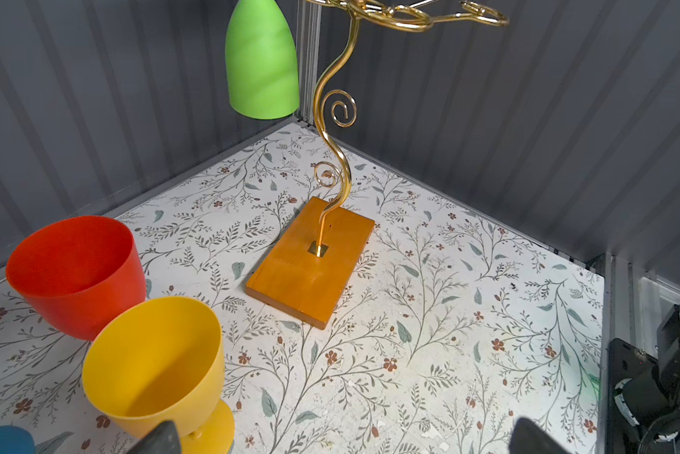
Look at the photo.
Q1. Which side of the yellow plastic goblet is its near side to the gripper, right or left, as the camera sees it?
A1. right

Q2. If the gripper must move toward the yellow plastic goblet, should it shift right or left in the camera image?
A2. left

